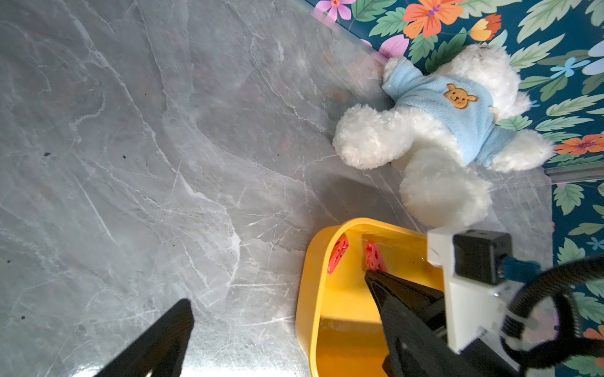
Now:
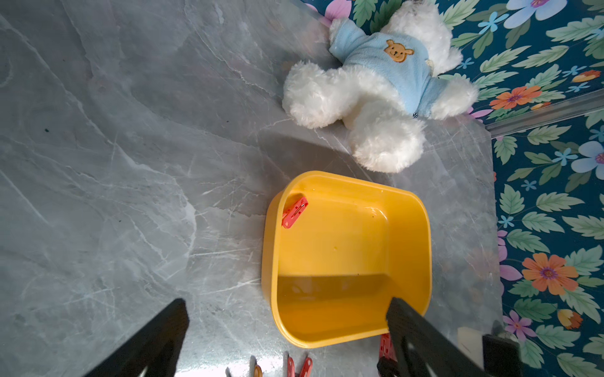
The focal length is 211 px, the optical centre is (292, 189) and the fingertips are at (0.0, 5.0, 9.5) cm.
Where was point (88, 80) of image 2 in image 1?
[162, 113]
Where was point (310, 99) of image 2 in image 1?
[365, 143]
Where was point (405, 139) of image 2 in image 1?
[469, 200]
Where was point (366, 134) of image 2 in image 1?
[423, 187]
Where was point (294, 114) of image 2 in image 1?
[346, 155]
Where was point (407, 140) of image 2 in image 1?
[472, 202]
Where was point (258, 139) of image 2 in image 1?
[304, 173]
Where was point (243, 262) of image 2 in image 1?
[279, 297]
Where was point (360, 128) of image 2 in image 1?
[416, 178]
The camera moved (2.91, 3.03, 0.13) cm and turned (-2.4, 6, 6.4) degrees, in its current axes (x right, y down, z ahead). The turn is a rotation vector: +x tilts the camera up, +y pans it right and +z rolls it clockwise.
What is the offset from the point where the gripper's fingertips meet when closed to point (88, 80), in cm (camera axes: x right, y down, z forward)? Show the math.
In image 1: (162, 113)
Lens distortion: small
With the camera's turn undone = (162, 113) rotated by (2.4, -6, -6.4) degrees = (118, 114)
Shift in y = 114 - 80 = 34 px
Pixels from centre = 114 - 189 = -75 px
Depth = (focal length · move down - pixels from centre · move ahead) / shift = (211 · 3.03 - (-75) · 0.13) / 34 = (639.33 - (-9.75)) / 34 = 649.08 / 34 = 19.1 cm
Right of the camera ≈ -18.5 cm
Down from the camera ≈ -9.3 cm
Offset = (right, down, depth) - fingertips = (-18.5, -9.3, 19.1) - (0.0, 5.0, 9.5) = (-18.5, -14.3, 9.6) cm
Would the fingertips close on that exact spot? no
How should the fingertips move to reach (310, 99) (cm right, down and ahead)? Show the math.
In image 1: (365, 143)
Lens distortion: small, but non-square pixels can throw off triangulation
Depth ≈ 23.6 cm
Right of the camera ≈ 2.0 cm
Down from the camera ≈ -9.5 cm
Offset = (right, down, depth) - fingertips = (2.0, -9.5, 23.6) - (0.0, 5.0, 9.5) = (2.0, -14.5, 14.1) cm
Would the fingertips close on that exact spot? no
